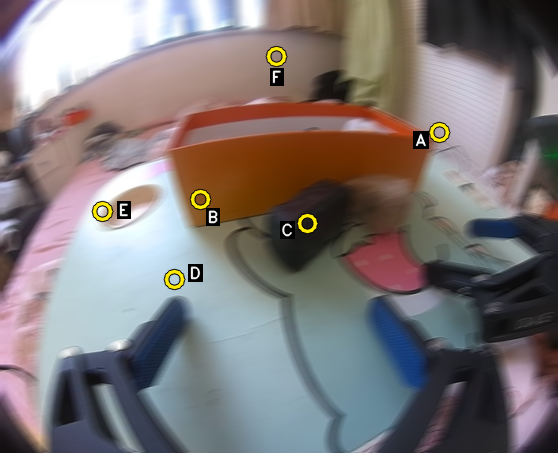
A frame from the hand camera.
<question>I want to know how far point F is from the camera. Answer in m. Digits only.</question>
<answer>0.994</answer>
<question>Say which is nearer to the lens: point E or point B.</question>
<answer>point B</answer>
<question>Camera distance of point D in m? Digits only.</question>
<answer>0.127</answer>
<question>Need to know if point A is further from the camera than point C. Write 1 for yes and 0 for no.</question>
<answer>1</answer>
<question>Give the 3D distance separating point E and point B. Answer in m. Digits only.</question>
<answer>0.160</answer>
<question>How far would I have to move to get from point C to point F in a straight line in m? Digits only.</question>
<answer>1.423</answer>
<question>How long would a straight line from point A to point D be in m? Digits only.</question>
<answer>1.031</answer>
